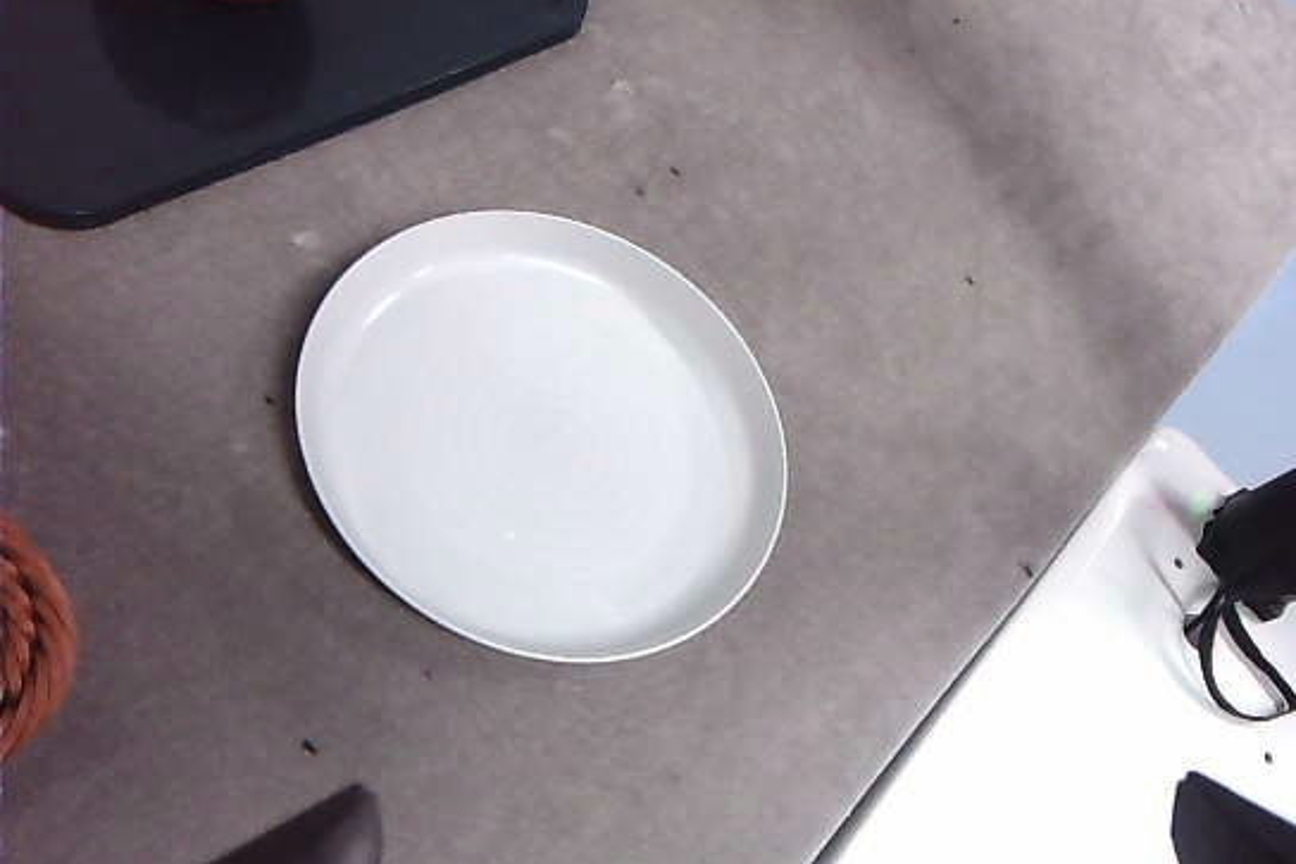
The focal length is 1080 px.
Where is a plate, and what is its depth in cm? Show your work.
Pixel: (541, 434)
Opposite edges: (329, 295), (753, 577)
Span in pixels = √((753 − 329)² + (577 − 295)²) = 509 px
Physical span ≈ 18.7 cm
Depth = focal length × physical span / span in pixels = 1080 × 18.7 / 509 = 39.7 cm
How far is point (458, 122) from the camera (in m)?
0.46
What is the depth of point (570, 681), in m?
0.39
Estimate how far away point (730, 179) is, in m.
0.52
